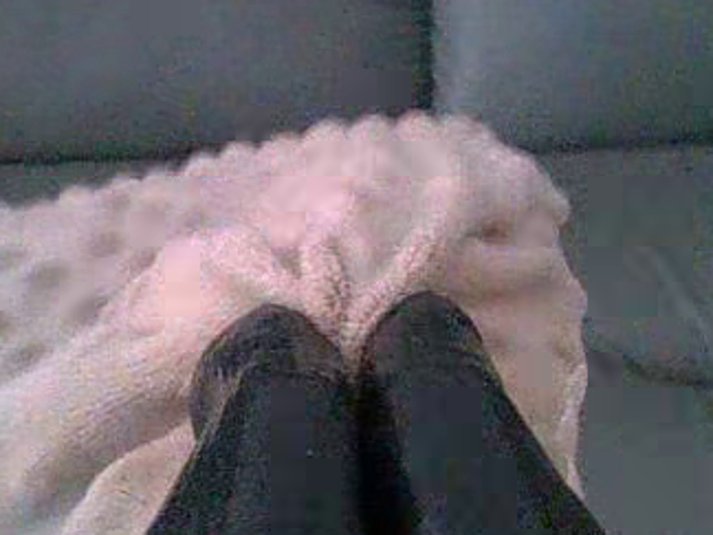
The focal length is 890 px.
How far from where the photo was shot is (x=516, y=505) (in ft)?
0.212

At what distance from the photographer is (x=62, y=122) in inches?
34.50

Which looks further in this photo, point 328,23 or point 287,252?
point 328,23

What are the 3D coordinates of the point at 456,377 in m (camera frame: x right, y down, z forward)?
(0.008, 0.010, 0.078)

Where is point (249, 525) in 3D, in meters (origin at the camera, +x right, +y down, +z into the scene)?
(-0.007, 0.018, 0.060)

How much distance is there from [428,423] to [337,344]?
0.023m

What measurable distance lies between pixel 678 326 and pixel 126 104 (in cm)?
55.3

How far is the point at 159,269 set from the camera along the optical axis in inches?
4.99

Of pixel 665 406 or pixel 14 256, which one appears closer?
pixel 14 256

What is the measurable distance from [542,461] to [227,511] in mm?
26

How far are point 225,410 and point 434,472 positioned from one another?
0.018 m

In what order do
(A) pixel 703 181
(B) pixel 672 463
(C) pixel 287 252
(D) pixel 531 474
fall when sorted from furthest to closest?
(A) pixel 703 181 > (B) pixel 672 463 > (C) pixel 287 252 > (D) pixel 531 474

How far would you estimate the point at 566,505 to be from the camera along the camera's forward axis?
69mm

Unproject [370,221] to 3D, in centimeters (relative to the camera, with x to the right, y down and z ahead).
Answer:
(0.2, -0.6, 11.4)

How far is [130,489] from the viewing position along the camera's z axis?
0.318ft

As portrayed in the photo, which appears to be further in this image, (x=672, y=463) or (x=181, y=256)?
(x=672, y=463)

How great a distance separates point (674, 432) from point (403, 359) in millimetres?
502

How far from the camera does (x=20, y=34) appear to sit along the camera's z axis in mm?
866

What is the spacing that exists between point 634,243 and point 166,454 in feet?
2.151

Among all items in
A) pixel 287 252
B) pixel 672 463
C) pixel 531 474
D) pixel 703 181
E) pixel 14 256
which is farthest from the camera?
pixel 703 181

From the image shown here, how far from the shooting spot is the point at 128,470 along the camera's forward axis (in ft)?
0.324

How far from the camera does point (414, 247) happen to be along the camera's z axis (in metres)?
0.110

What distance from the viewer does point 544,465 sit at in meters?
0.071
